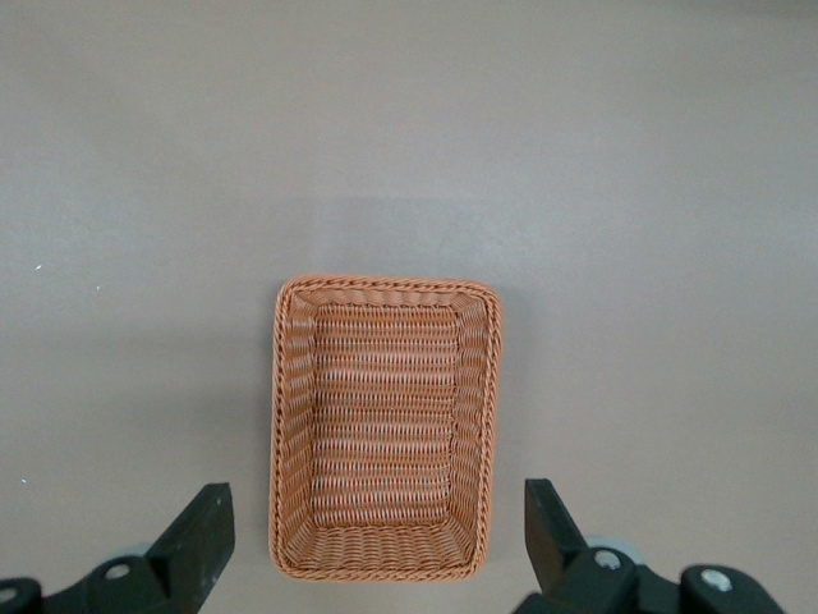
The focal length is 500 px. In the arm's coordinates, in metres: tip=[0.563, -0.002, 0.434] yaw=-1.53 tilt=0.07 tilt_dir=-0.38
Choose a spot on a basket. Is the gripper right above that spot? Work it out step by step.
Basket: at (384, 429)
Spot straight below the gripper: (390, 339)
Gap right in the image ≈ -0.009 m
Gap up in the image ≈ -0.110 m
Image right, in the arm's axes = (cos(yaw), sin(yaw)) = (cos(-1.53), sin(-1.53)) = (0.041, -0.999)
Image up, in the arm's axes = (-sin(yaw), cos(yaw)) = (0.999, 0.041)
Move = gap right × image right + gap up × image up = -0.009 × (0.041, -0.999) + (-0.110) × (0.999, 0.041) = (-0.110, 0.004) m
Goal = tip + move = (0.563, -0.002) + (-0.110, 0.004) = (0.453, 0.002) m
Length of the move = √((-0.110)² + 0.004²) = 0.110 m
Lined up (within 0.02 m)? 0.110 ≥ 0.02, so no
